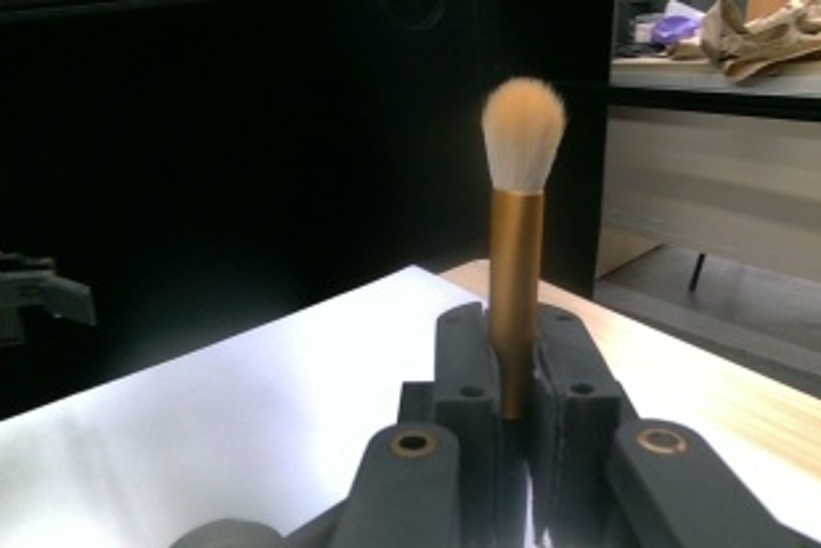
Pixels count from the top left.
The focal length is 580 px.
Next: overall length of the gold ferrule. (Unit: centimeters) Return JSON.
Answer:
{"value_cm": 3.4}
